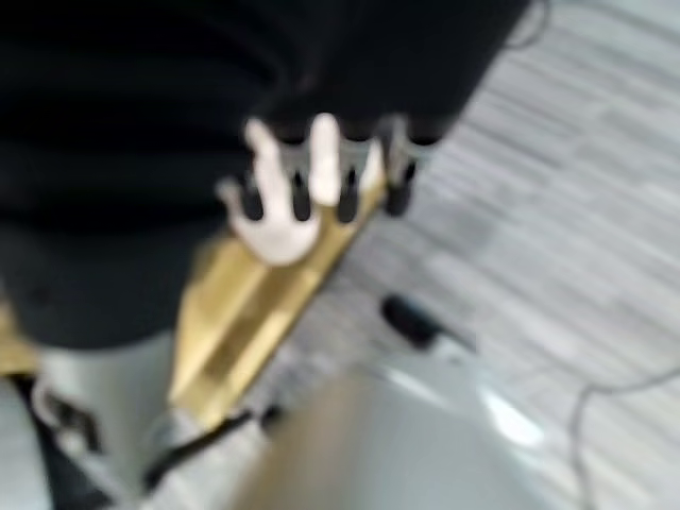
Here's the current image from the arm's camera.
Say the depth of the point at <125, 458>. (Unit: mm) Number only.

264

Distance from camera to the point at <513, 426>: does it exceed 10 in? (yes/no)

yes

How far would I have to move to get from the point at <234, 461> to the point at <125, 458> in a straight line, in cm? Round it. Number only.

54

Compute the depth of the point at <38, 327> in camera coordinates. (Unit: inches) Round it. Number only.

6

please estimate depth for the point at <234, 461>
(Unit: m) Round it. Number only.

0.73

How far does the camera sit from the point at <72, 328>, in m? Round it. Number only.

0.15

